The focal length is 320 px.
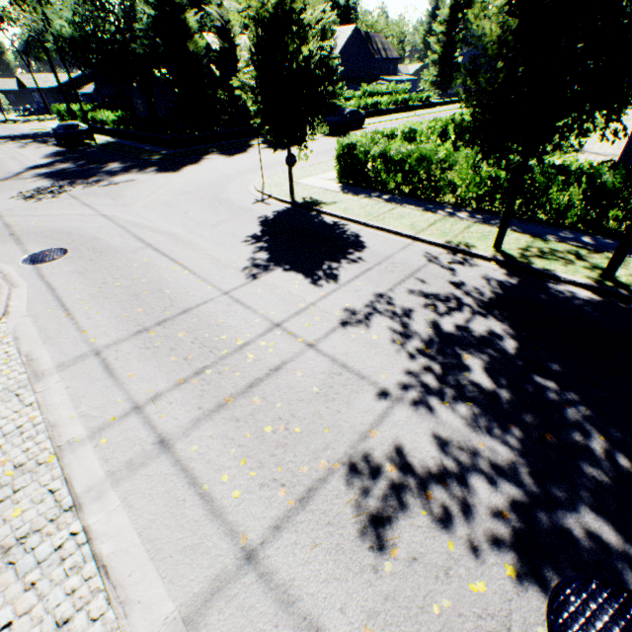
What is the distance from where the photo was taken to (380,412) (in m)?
4.52

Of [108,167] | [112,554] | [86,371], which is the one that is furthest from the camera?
[108,167]

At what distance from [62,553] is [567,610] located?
4836mm

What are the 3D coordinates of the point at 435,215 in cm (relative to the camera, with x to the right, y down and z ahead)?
(400, -334, 1054)

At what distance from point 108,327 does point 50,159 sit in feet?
79.5

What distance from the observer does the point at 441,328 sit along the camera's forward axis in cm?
599

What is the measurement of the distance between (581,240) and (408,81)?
234ft

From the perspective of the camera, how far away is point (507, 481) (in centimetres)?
369

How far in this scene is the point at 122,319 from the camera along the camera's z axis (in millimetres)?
6523

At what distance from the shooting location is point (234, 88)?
83.1 ft

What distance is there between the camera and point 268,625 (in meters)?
2.77

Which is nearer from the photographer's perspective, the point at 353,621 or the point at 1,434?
the point at 353,621

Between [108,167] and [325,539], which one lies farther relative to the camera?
[108,167]

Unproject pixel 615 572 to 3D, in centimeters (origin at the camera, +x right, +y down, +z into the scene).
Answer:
(284, 243, 299)

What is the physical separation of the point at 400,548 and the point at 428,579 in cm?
32

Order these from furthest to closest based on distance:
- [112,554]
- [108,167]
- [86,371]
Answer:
[108,167] → [86,371] → [112,554]

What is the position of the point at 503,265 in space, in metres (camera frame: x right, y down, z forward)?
(4.68, -1.27, 7.90)

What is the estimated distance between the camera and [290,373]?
5.17 metres

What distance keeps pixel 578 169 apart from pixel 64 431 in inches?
500

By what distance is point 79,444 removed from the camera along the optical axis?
13.9 feet

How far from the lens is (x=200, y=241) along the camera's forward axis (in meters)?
9.68

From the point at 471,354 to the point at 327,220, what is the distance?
23.2 feet

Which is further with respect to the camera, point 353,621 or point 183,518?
point 183,518
